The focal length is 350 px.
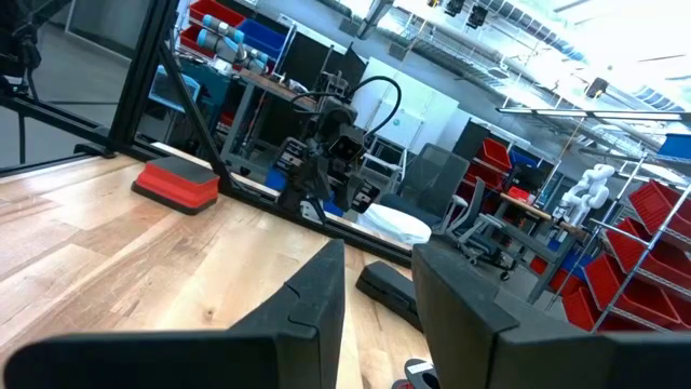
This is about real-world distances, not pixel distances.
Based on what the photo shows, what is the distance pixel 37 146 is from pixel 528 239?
3.678m

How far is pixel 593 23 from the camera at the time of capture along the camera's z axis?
337.9cm

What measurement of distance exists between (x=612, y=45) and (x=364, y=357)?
445.7cm

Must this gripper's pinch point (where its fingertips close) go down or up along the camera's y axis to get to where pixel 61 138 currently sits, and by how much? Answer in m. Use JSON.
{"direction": "up", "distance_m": 0.134}

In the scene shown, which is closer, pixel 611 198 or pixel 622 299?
pixel 622 299

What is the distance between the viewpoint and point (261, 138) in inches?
131.62

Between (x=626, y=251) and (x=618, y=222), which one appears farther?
(x=618, y=222)

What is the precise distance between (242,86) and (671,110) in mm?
4401

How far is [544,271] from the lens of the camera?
320.9cm

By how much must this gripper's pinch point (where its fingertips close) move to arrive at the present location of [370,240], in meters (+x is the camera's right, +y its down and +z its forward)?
(0.045, 0.086, 0.726)

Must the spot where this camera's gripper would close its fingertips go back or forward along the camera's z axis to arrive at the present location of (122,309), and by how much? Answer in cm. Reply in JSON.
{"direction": "forward", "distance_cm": 22.3}

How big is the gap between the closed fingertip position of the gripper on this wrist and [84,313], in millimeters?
326

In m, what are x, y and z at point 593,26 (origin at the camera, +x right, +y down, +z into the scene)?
(2.426, -1.678, 3.422)

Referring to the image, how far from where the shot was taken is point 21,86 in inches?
26.94

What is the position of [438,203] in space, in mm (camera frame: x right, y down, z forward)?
(823, 64, 3153)

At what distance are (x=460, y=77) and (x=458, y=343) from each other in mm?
5299

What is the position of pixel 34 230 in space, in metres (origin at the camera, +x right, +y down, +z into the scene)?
(-0.343, 0.037, 0.379)

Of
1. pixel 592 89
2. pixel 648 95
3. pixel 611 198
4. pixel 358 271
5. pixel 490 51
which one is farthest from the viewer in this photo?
pixel 490 51

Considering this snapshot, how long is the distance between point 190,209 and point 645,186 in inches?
129.21

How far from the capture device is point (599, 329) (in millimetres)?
2596

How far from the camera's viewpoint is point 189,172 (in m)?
0.610

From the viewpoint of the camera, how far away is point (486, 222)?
3598mm

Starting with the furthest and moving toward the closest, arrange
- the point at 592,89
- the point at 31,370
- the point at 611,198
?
1. the point at 592,89
2. the point at 611,198
3. the point at 31,370

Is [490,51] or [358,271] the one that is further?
[490,51]

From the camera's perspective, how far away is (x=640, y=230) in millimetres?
2579

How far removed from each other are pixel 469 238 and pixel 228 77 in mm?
2736

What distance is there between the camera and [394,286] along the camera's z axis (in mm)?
574
